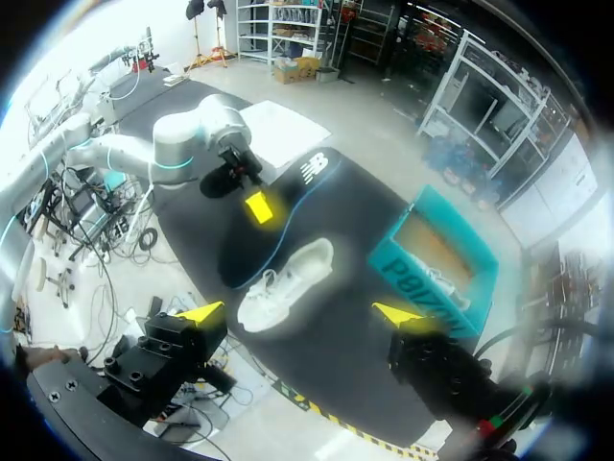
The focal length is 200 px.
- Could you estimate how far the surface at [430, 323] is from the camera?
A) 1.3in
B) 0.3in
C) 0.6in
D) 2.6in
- D)
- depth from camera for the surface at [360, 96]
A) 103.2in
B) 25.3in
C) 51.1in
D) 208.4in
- A)
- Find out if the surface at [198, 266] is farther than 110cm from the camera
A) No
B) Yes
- A)
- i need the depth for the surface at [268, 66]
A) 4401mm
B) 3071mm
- B)
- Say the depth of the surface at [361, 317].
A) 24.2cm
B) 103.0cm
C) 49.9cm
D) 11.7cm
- C)
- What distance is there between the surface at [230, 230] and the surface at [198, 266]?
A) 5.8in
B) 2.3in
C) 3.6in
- A)
